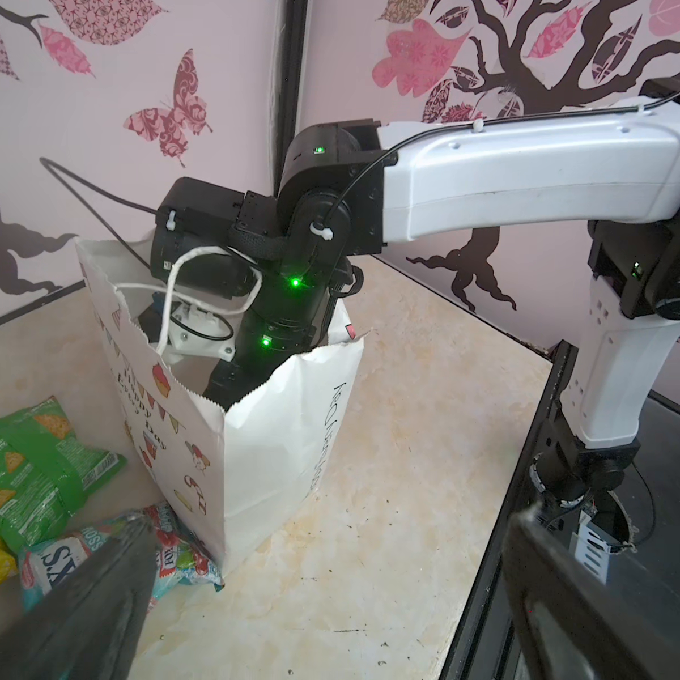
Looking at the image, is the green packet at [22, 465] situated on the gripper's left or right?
The answer is left.
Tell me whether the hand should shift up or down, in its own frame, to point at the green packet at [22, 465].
You'd move down.
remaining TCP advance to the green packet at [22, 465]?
23.0 cm.
